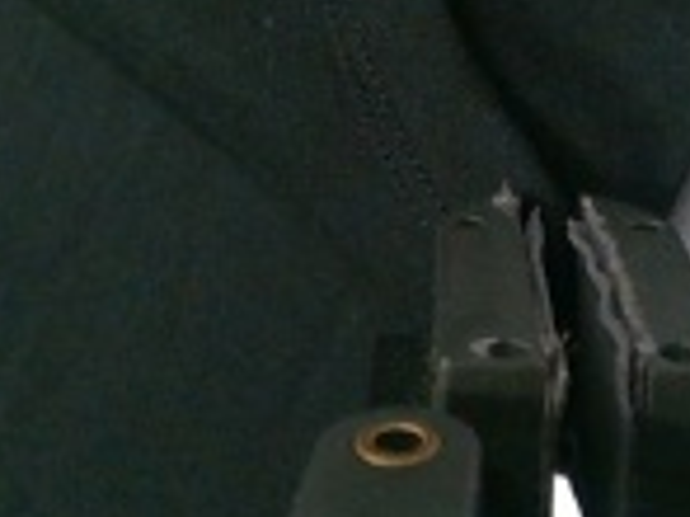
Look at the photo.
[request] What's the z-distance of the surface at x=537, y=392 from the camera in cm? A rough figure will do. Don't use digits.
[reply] Seven centimetres
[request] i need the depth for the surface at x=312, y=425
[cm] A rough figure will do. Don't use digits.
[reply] Thirteen centimetres
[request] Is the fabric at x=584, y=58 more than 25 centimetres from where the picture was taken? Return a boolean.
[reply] False
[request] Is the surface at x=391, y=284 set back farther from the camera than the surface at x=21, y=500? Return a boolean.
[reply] False
